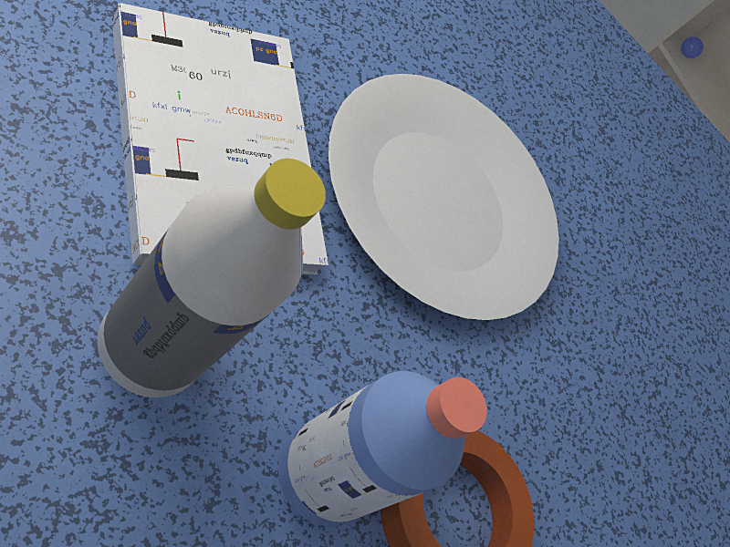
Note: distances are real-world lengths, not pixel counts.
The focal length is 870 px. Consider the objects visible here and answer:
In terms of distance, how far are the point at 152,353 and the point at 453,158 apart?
14.61 inches

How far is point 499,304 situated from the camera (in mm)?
702

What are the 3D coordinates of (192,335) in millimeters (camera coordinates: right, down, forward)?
(-91, 32, 456)

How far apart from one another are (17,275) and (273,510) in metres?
0.214

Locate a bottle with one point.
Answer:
(379, 447)

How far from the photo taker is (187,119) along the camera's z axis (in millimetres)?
619

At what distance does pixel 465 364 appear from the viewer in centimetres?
68.0

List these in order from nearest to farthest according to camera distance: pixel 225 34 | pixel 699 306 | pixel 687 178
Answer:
pixel 225 34, pixel 699 306, pixel 687 178

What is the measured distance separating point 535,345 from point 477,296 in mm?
72

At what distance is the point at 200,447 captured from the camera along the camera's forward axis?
1.778 feet

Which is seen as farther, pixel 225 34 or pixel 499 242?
pixel 499 242

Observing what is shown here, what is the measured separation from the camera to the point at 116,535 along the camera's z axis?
1.624ft

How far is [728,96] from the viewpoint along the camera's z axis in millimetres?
2345

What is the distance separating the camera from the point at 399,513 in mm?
568

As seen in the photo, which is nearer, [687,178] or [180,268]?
[180,268]

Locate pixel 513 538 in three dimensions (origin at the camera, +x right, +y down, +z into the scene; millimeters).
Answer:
(103, 184, 604)

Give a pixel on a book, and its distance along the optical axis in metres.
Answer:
[202,118], 0.626 metres

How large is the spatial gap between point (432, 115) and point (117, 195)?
0.993 feet

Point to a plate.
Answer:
(443, 196)

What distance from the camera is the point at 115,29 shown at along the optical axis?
63.5cm
